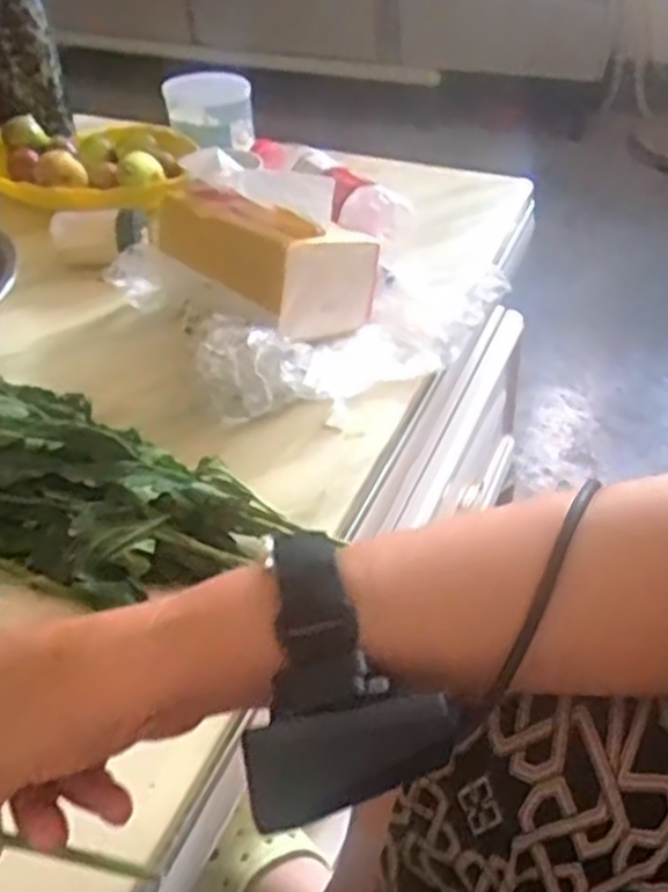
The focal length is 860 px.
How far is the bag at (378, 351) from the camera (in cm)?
65.0
